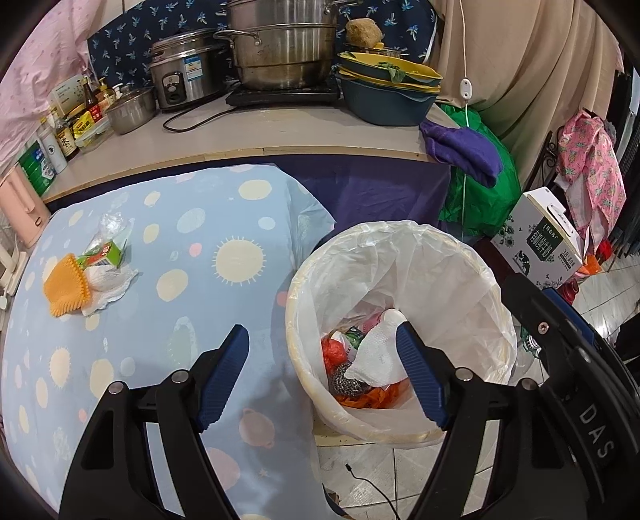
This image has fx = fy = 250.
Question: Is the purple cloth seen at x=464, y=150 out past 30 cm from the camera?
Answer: yep

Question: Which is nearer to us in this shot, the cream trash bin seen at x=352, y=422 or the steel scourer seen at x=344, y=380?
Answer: It looks like the cream trash bin is nearer.

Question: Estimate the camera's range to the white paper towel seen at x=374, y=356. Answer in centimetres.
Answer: It's about 35.3 cm away.

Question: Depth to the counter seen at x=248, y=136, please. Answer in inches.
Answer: About 16.4 in from the camera.

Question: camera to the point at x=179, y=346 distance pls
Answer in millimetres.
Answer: Roughly 220 mm.

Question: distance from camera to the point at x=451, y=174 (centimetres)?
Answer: It's roughly 54.9 cm from the lens.

